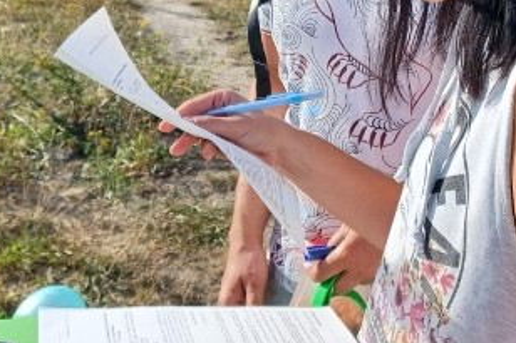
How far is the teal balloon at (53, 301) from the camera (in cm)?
300.8
